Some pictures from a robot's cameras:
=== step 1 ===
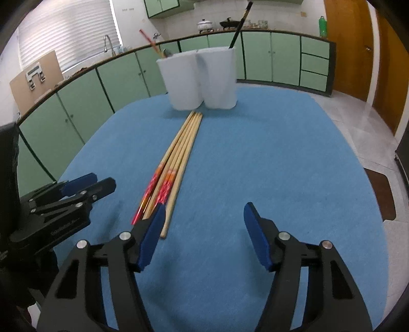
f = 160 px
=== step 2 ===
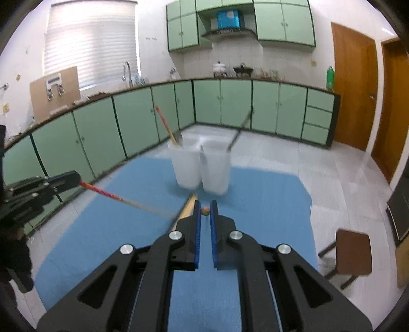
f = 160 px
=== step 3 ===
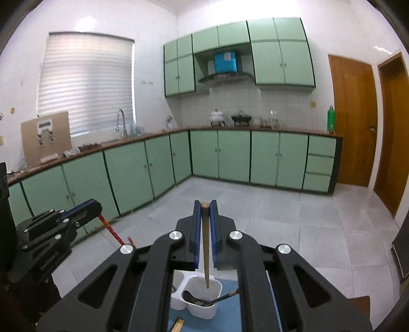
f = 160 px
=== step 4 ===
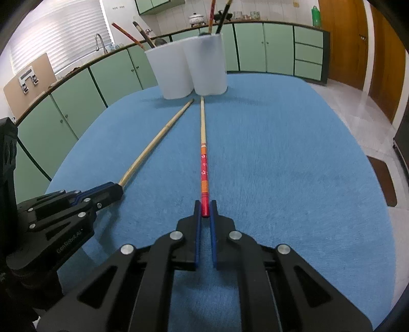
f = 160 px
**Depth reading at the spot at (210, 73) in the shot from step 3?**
93.2 inches.

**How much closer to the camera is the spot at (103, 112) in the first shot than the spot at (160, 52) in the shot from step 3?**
38.3 inches.

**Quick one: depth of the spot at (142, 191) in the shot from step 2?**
16.1 inches.

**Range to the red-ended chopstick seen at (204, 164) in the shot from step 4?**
6.3 inches.

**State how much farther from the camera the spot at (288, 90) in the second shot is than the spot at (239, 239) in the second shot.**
58.7 inches.

